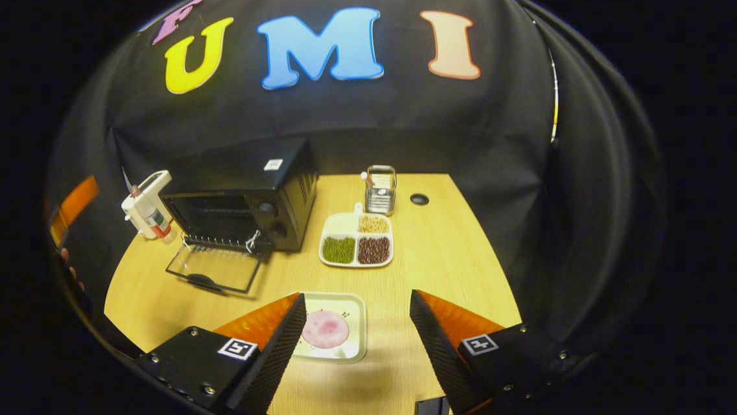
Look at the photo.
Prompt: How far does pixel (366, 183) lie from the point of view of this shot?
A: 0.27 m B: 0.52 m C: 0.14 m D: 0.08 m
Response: B

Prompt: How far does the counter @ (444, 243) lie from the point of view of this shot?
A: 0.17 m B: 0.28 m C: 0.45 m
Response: C

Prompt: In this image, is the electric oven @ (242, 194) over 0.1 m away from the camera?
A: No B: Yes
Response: B

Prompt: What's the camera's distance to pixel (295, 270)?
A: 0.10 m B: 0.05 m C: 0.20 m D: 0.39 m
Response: D

